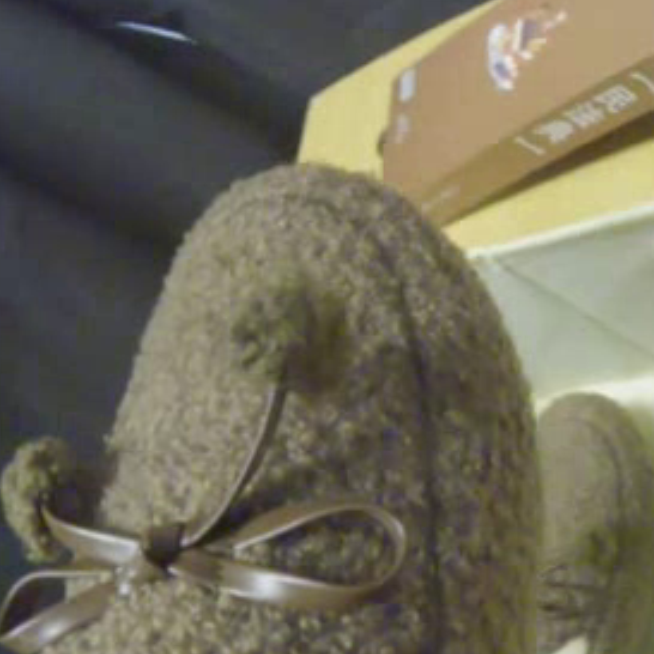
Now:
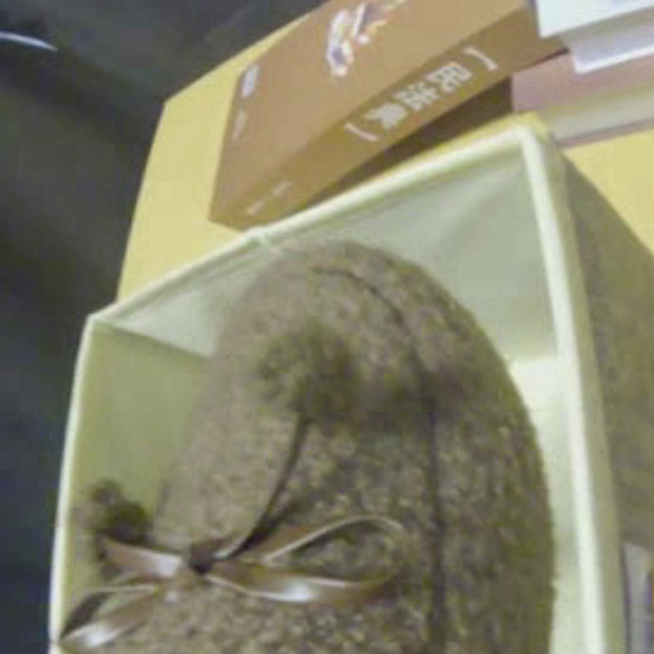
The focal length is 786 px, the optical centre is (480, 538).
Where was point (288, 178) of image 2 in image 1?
[456, 183]
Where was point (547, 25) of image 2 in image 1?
out of view
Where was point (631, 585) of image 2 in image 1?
out of view
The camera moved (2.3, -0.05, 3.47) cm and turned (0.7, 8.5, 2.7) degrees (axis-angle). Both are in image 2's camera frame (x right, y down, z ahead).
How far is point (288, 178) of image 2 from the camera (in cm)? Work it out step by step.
Match in image 1: (456, 183)
Lens distortion: too large to triangulate
Estimated depth ≈ 44.7 cm
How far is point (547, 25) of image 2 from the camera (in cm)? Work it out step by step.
Match in image 1: out of view, so can't triangulate
Estimated depth ≈ 29.9 cm
